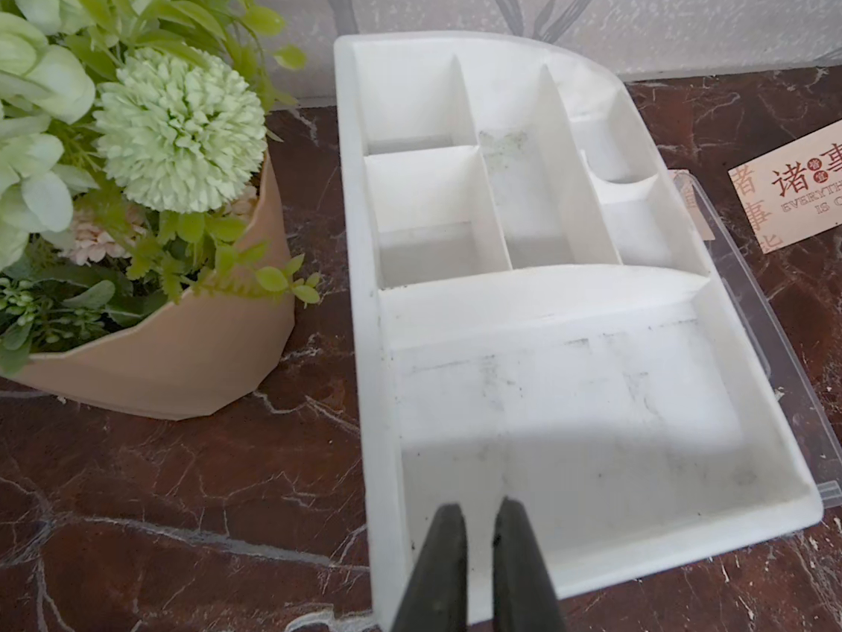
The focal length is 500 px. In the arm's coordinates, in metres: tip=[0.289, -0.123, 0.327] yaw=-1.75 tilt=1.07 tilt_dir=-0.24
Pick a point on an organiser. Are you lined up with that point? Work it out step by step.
Organiser: at (565, 366)
Going straight down, the gripper lands at: (437, 590)
Gap right in the picture ≈ 0.050 m
Gap up in the picture ≈ 0.076 m
Picture right, in the arm's axes = (cos(yaw), sin(yaw)) = (cos(-1.75), sin(-1.75)) = (-0.178, -0.984)
Picture up, in the arm's axes = (-sin(yaw), cos(yaw)) = (0.984, -0.178)
Move = gap right × picture right + gap up × picture up = 0.050 × (-0.178, -0.984) + 0.076 × (0.984, -0.178) = (0.066, -0.063) m
Target = tip + move = (0.289, -0.123) + (0.066, -0.063) = (0.355, -0.186) m
Length of the move = √(0.066² + (-0.063)²) = 0.091 m
Lined up (within 0.02 m)? 0.091 ≥ 0.02, so no
